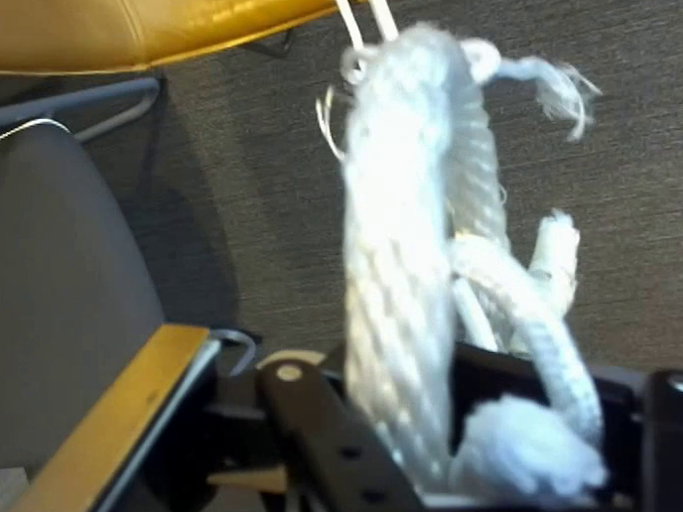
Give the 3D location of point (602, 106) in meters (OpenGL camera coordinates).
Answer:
(0.389, 0.225, -1.144)

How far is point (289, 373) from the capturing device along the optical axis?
4.84 inches

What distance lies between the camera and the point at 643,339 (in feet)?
4.005

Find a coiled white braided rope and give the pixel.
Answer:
[401,243]

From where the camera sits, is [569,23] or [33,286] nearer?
[33,286]

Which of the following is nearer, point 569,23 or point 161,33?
point 161,33

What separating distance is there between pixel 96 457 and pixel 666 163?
46.57 inches

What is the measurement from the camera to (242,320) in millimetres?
1348

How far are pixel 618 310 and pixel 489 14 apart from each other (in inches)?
20.14

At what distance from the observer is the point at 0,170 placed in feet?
2.666

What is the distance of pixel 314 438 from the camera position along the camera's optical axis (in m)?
0.102

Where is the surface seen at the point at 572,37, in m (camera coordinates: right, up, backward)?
(0.340, 0.326, -1.126)

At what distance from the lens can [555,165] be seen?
1.181 metres

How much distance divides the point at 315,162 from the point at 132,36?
2.144 ft

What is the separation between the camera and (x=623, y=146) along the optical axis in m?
1.154

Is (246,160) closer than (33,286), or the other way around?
(33,286)

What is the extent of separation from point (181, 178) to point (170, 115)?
0.112 meters

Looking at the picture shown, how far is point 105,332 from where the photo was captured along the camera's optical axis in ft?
2.763
